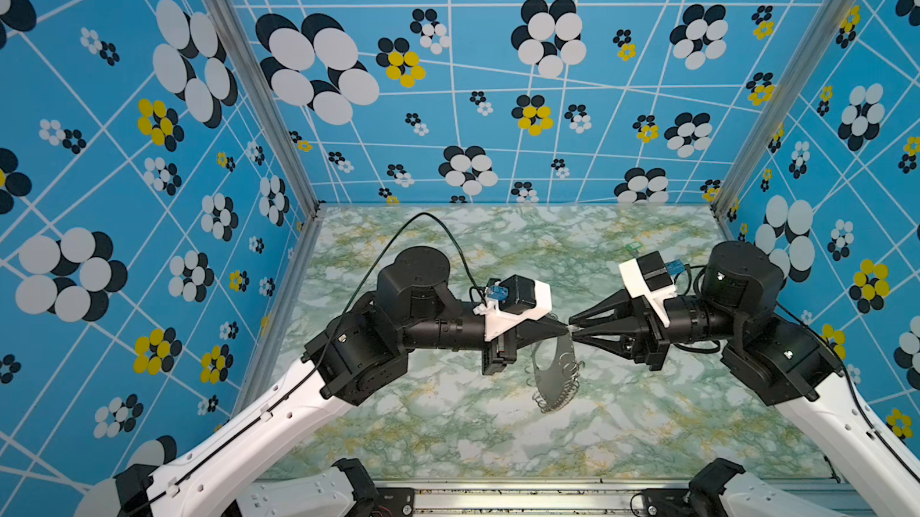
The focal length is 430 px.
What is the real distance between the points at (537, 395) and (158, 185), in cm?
70.7
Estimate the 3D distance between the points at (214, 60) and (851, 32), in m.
1.231
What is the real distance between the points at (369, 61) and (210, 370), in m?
0.718
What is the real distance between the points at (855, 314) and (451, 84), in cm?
94.3
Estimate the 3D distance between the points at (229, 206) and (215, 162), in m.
0.092
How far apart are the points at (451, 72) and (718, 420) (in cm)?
92.2
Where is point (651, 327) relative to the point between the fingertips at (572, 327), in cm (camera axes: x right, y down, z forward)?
8.4, -0.9, -4.1
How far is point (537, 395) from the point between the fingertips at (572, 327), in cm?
17.9
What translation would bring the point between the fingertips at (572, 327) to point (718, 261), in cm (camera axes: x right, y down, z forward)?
14.4, -8.6, -7.2
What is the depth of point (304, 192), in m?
1.194
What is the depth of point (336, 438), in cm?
83.5
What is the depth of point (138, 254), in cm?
66.6
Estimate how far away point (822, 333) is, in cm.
89.0
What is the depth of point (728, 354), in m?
0.478
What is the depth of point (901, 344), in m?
0.723
